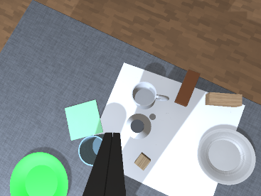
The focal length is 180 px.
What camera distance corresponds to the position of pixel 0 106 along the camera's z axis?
618mm

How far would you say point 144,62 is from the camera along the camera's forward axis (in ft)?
1.941

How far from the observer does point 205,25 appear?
56.77 inches

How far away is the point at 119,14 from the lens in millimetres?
1530

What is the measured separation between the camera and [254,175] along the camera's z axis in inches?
20.12

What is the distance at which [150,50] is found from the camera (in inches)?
57.23

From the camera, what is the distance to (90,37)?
0.624 m

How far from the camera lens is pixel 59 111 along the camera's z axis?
594mm
